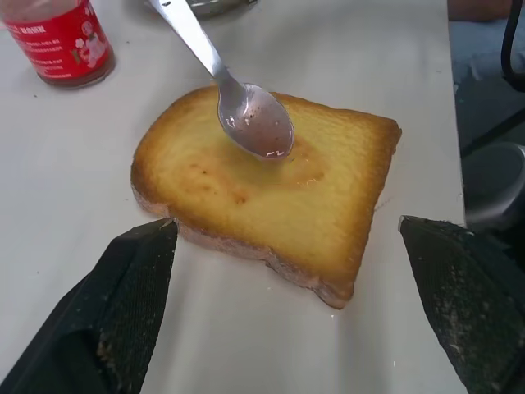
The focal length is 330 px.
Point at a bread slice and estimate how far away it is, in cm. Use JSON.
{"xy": [298, 213], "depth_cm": 15.1}
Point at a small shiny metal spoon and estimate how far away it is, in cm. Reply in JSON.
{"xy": [254, 119], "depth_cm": 15.0}
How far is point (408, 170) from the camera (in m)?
0.184
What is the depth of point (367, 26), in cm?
27.0
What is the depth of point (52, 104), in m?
0.232
